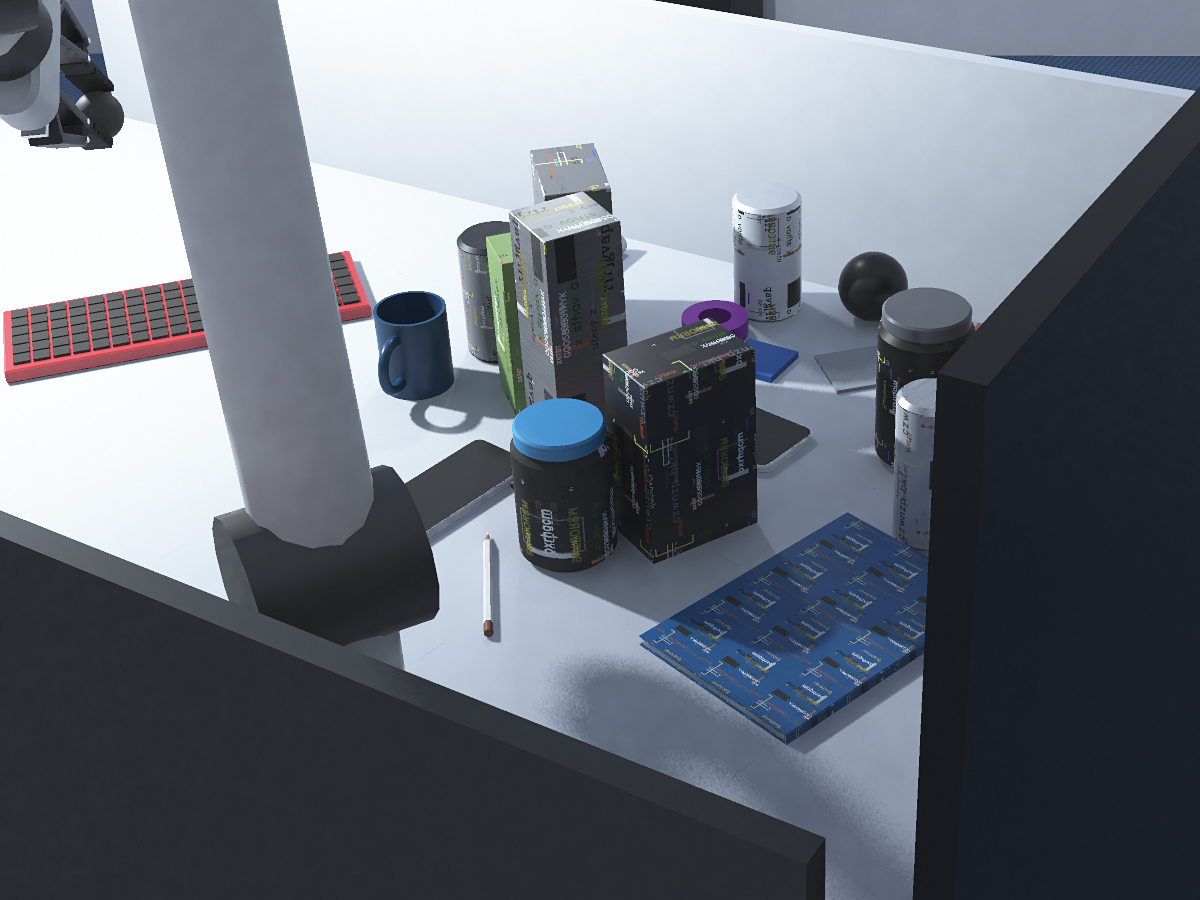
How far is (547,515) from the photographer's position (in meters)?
1.481

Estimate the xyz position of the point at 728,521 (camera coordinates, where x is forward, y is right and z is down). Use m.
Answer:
(1.540, 0.105, 0.058)

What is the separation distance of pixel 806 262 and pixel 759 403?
50.0 centimetres

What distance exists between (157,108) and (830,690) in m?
0.629

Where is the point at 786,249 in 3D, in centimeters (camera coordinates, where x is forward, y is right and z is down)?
(179.3, 17.7, -19.0)

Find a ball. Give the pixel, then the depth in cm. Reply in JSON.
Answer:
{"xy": [870, 284], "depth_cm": 178.4}

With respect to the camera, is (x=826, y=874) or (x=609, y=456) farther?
(x=609, y=456)

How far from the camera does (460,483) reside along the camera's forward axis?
161.8 cm

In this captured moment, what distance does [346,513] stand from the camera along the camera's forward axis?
1172 mm

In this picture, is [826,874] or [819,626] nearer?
[826,874]

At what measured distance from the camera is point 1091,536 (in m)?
0.881

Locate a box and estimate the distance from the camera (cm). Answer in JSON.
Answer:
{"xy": [568, 296], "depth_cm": 156.4}

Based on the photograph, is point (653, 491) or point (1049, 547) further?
point (653, 491)

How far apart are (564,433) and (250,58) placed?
0.491 meters

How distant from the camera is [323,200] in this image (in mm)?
2128

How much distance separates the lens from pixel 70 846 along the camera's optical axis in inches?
51.67

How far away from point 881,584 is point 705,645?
0.505ft

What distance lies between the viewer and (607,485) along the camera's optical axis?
1490 mm

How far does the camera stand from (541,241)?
1532 mm
